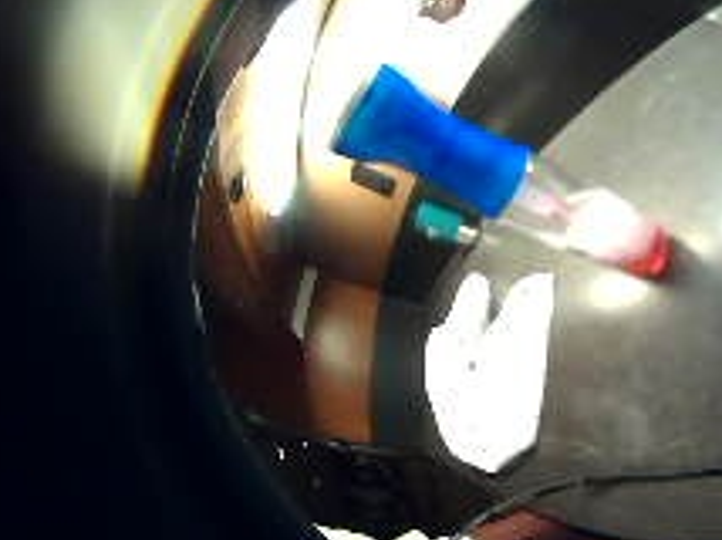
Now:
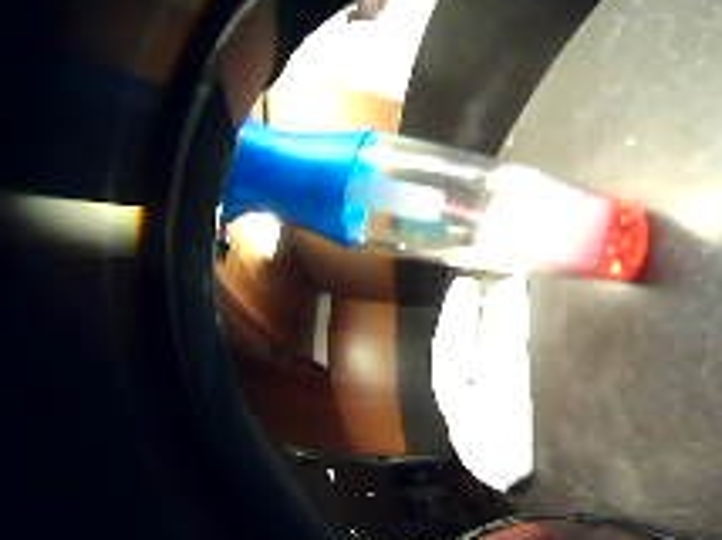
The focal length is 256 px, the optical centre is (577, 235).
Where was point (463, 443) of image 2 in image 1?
[451, 428]
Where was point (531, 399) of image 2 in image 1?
[545, 374]
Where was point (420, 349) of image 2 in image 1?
[396, 341]
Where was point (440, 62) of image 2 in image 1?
[493, 80]
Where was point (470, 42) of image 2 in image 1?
[524, 70]
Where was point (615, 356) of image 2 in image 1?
[634, 329]
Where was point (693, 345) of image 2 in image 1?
[691, 316]
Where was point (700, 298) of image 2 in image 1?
[697, 290]
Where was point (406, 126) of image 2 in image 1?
hidden
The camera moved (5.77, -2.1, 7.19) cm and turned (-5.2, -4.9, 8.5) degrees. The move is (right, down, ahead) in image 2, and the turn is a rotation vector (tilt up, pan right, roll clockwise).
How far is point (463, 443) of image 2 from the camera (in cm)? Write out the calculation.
Match in image 1: (451, 428)
Lens distortion: too large to triangulate
Depth by eye ≈ 35.6 cm
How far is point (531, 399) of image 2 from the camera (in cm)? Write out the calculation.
Match in image 1: (545, 374)
Lens distortion: too large to triangulate
Depth by eye ≈ 23.8 cm
